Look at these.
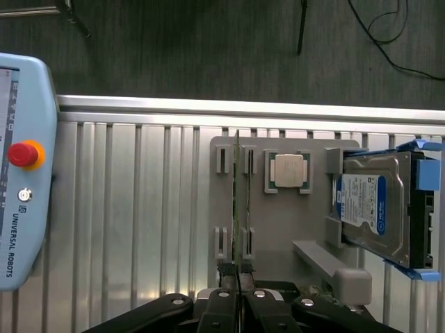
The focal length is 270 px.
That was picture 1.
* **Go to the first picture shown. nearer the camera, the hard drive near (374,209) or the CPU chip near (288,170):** the hard drive
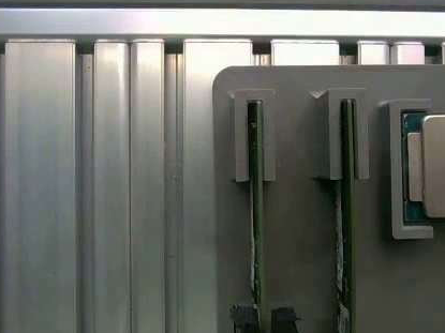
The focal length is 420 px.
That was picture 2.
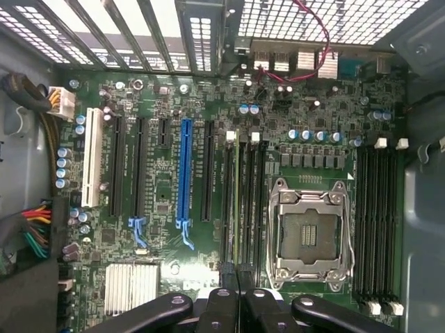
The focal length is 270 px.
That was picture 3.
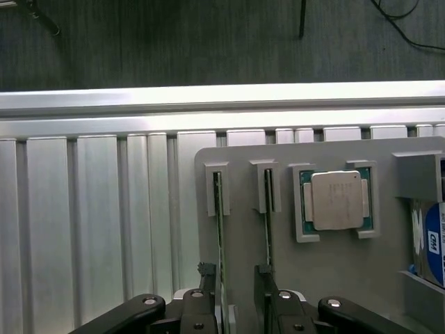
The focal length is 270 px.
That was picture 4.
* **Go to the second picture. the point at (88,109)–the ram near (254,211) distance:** 90 mm
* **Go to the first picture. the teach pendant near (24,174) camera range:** 336 mm
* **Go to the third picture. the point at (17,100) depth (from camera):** 190 mm
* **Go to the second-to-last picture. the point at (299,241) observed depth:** 253 mm
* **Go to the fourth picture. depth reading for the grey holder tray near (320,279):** 214 mm
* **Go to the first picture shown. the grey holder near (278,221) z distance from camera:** 373 mm
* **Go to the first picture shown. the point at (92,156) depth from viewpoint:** 372 mm
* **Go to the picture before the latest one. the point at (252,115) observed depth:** 252 mm
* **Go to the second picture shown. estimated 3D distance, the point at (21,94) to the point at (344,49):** 149 mm
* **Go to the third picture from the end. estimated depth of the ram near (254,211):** 170 mm
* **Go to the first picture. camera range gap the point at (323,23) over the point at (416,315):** 864 mm
